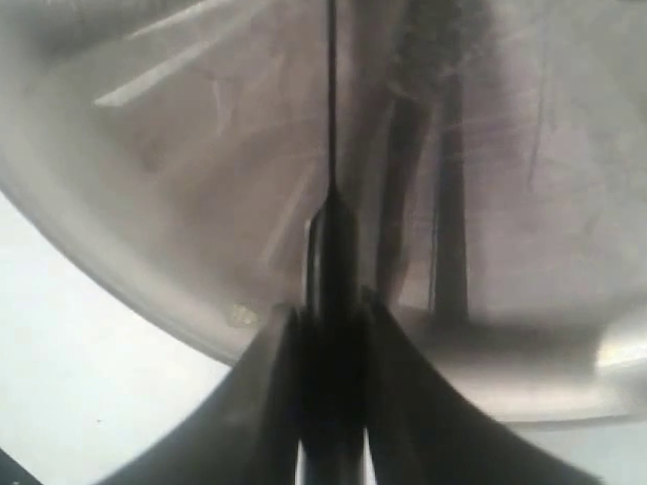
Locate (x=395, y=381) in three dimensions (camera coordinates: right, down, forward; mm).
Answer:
(12, 22, 85)

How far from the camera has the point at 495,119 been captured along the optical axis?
0.122 meters

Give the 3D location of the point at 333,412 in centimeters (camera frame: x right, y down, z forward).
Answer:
(0.2, 3.5, 10.9)

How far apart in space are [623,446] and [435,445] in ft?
0.389

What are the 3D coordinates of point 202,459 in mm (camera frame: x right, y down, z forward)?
(-15, 27, 67)

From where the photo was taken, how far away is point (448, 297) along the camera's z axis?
14.1cm

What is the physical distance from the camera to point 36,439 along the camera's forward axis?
216mm

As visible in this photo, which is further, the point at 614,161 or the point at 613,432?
the point at 613,432

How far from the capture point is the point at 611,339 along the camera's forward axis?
0.456 feet

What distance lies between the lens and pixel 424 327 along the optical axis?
145 mm

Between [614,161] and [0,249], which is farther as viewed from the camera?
[0,249]

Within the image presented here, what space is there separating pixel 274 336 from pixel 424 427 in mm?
39

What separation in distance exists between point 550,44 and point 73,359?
0.603ft

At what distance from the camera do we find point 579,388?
0.146m

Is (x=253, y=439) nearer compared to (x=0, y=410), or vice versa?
(x=253, y=439)

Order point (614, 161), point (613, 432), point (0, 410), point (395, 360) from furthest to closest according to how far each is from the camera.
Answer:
point (0, 410) → point (613, 432) → point (614, 161) → point (395, 360)

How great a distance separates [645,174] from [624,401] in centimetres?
6.5

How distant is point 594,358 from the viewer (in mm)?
142

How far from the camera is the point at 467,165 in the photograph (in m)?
0.127

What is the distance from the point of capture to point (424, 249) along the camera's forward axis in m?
0.137

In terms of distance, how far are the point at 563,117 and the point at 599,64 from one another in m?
0.013

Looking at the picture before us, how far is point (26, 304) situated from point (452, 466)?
0.172 m

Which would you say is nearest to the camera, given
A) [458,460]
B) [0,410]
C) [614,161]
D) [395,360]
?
[458,460]
